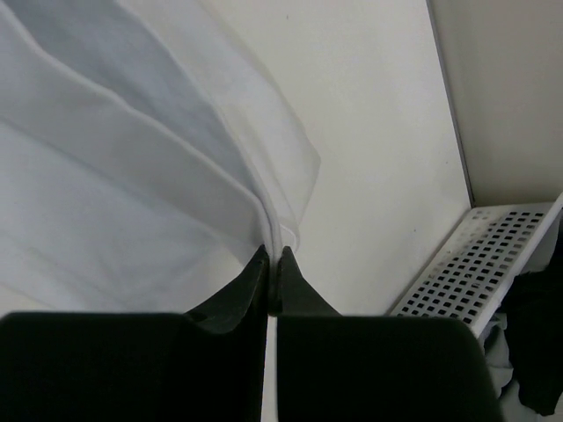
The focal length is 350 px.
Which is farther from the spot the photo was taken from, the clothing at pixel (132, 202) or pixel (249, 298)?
The clothing at pixel (132, 202), by depth.
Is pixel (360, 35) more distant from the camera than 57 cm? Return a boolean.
False
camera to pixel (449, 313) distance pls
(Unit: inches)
Its depth is about 13.4 in.
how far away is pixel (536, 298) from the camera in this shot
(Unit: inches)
About 13.0 in from the camera.
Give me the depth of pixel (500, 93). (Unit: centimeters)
Somewhere near 36.3 cm.
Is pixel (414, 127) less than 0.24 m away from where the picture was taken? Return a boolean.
False
